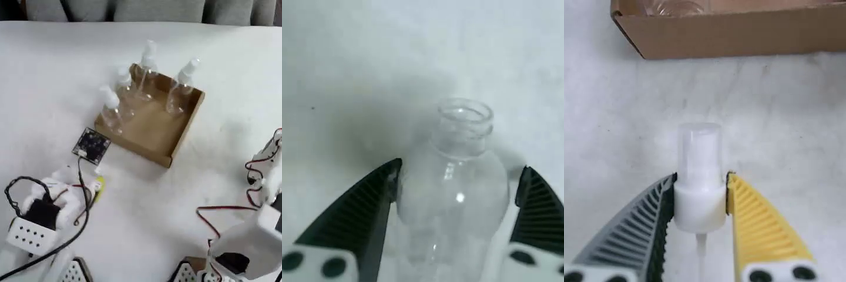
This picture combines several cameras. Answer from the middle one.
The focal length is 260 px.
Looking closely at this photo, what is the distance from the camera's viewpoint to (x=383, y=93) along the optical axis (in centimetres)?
10.9

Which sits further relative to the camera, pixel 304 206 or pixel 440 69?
pixel 304 206

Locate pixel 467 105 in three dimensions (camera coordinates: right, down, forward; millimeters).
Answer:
(19, -14, 109)

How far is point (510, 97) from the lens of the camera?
0.107 metres

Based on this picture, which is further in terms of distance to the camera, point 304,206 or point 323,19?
point 304,206

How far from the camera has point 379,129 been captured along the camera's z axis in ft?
0.384

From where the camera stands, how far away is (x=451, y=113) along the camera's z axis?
110 mm

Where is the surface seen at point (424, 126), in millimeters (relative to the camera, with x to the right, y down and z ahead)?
(1, -6, 115)

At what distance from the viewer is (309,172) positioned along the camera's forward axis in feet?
0.427

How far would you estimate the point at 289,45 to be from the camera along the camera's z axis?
0.102 m

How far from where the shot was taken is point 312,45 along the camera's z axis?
0.101 m

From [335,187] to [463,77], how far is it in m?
0.082

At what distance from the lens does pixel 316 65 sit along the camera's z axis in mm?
105

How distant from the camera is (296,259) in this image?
72 mm

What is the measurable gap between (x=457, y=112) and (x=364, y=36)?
4.6 cm

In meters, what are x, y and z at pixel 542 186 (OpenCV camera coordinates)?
(0.049, 0.019, 0.109)

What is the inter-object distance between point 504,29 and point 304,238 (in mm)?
97

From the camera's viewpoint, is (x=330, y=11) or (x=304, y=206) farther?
(x=304, y=206)

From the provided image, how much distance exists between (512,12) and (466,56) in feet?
0.069

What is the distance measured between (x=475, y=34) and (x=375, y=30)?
3.6 centimetres
